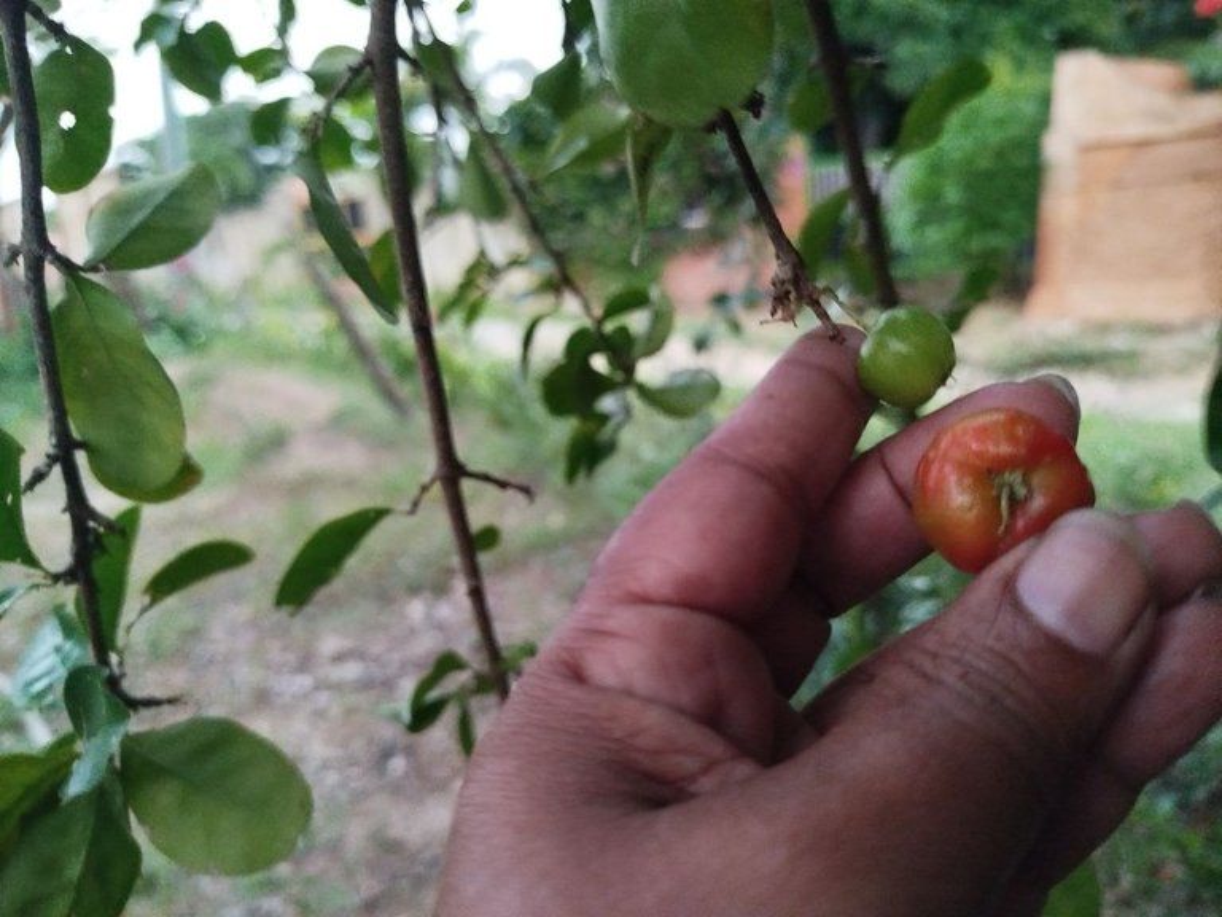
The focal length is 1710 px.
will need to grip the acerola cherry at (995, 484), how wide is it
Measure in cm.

About 2.2 cm.

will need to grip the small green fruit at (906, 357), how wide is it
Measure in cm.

About 1.3 cm.

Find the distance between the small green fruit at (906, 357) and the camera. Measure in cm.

About 21.2 cm.

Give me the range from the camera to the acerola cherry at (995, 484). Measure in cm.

About 21.7 cm.

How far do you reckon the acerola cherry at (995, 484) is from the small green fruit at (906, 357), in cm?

About 2.1 cm.

